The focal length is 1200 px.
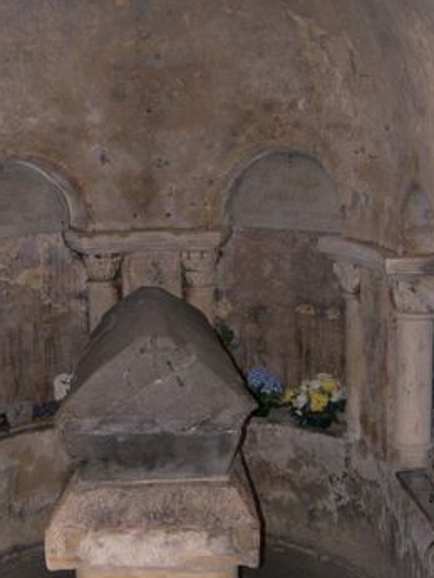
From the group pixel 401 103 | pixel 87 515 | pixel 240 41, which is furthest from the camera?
pixel 240 41

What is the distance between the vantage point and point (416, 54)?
25.6ft

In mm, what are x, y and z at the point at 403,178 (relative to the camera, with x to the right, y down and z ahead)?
(1335, -793, 8743)

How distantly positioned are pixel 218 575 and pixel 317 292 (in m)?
4.65

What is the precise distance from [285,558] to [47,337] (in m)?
2.95

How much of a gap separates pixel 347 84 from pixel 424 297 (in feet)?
7.25

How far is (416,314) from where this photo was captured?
29.5 feet

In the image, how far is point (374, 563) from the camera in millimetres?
9768

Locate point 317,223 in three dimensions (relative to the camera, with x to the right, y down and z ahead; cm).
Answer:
(88, -57, 1061)

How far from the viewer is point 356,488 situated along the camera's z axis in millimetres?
10093

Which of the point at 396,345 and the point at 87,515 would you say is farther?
the point at 396,345

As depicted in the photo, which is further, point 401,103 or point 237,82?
point 237,82

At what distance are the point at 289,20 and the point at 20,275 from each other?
3289 mm

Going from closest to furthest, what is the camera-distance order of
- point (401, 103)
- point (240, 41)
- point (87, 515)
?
point (87, 515) → point (401, 103) → point (240, 41)

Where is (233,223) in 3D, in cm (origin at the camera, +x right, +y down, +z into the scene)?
(15, -59, 1103)

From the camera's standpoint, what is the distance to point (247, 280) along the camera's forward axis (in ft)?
36.8

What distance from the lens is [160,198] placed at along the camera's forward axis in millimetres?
10587

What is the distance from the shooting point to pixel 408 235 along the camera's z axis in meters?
8.81

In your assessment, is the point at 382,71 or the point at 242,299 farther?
the point at 242,299

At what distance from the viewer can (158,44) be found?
1022 centimetres

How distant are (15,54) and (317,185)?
9.16 feet

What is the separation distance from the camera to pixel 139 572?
6.56 m

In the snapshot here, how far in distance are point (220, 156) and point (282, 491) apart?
304 centimetres
